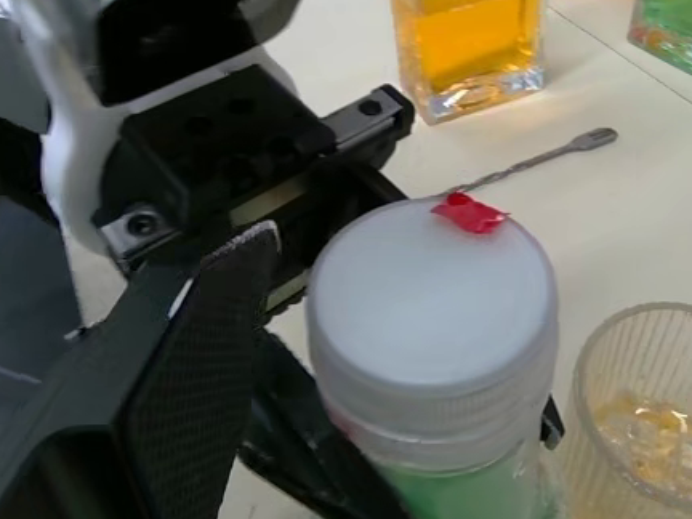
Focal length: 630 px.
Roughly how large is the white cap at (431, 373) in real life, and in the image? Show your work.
Physical span ≈ 4.5 cm
Edges: (431, 201), (431, 470)
Apparent span = 470 - 201 = 269 px
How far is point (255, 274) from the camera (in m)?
0.093
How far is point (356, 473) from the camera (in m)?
0.103
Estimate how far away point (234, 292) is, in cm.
8.4
